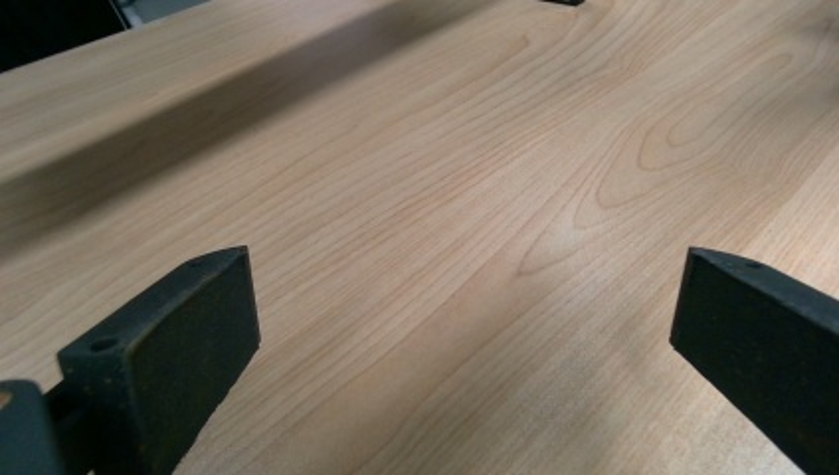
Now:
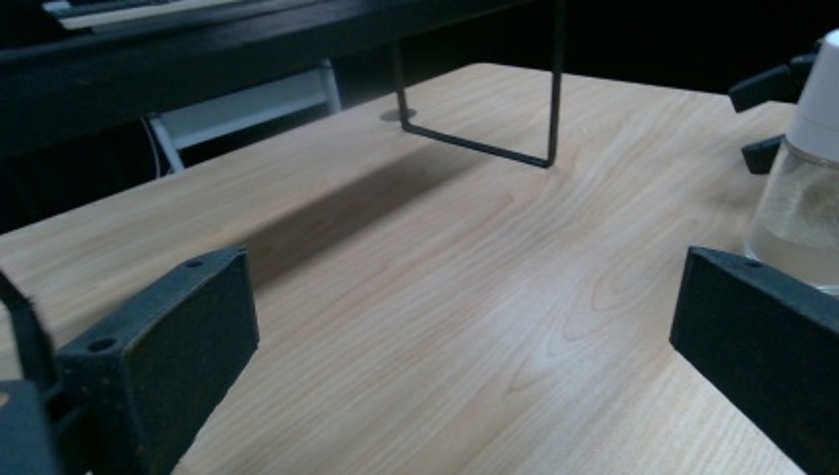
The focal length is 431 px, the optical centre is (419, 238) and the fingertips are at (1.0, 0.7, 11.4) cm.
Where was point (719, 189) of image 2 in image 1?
[821, 15]
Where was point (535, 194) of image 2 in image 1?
[559, 35]
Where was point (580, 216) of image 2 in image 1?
[622, 57]
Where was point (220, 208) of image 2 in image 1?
[158, 74]
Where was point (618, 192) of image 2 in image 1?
[674, 28]
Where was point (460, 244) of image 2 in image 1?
[456, 95]
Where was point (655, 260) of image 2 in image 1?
[731, 104]
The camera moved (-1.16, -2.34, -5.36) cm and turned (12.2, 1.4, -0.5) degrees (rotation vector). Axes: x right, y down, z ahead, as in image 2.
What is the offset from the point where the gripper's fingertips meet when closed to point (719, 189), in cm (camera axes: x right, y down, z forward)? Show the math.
Same point in image 1: (821, 15)
Lens distortion: small
Corrected for the turn = (821, 15) rotated by (-12.2, -1.4, 0.5) degrees = (773, 128)
Disparity in y = 128 - 189 = -61 px
Pixels from centre = 128 - 238 = -110 px
Depth = (focal length * move down - pixels from centre * move ahead) / disparity = (431 * (-2.34) - (-110) * (-5.36)) / (-61) = (-1008.54 - 589.6) / (-61) = -1598.14 / (-61) = 26.2 cm
Right of the camera ~ 18.4 cm
Down from the camera ~ -3.0 cm
Offset = (right, down, depth) - fingertips = (18.4, -3.0, 26.2) - (1.0, 0.7, 11.4) = (17.4, -3.7, 14.8) cm
Between the fingers? no
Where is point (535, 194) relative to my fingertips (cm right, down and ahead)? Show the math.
Same point in image 1: (559, 35)
Lens distortion: small
Corrected for the turn = (559, 35) rotated by (-12.2, -1.4, 0.5) degrees = (539, 140)
Disparity in y = 140 - 194 = -54 px
Pixels from centre = 140 - 238 = -98 px
Depth = (focal length * move down - pixels from centre * move ahead) / disparity = (431 * (-2.34) - (-98) * (-5.36)) / (-54) = (-1008.54 - 525.28) / (-54) = -1533.82 / (-54) = 28.4 cm
Right of the camera = (x - centre x) * depth / focal length = (535 - 419) * 28.4 / 431 = 7.6 cm
Down from the camera = (y - centre y) * depth / focal length = (194 - 238) * 28.4 / 431 = -2.9 cm
Offset = (right, down, depth) - fingertips = (7.6, -2.9, 28.4) - (1.0, 0.7, 11.4) = (6.6, -3.6, 17.0) cm
Between the fingers? no
